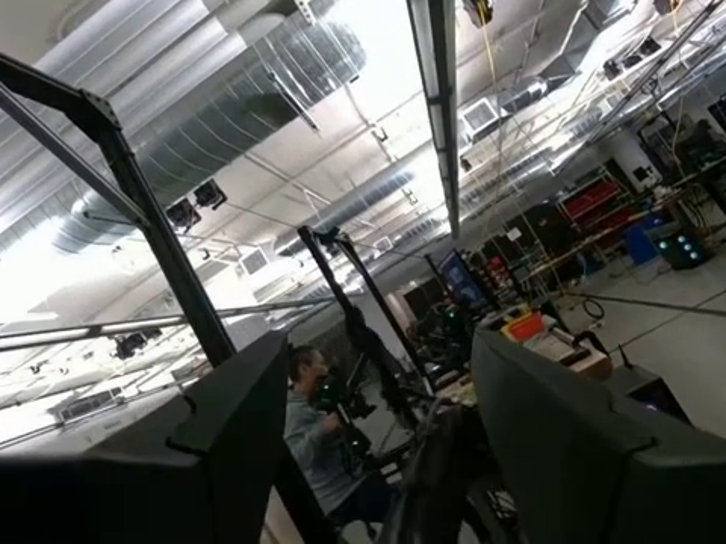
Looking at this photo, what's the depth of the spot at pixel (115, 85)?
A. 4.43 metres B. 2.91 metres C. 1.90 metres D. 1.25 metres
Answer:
C.
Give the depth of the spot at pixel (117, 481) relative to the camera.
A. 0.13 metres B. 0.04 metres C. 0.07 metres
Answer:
B.
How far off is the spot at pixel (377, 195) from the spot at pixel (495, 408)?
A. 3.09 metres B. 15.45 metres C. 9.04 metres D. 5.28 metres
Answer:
D.
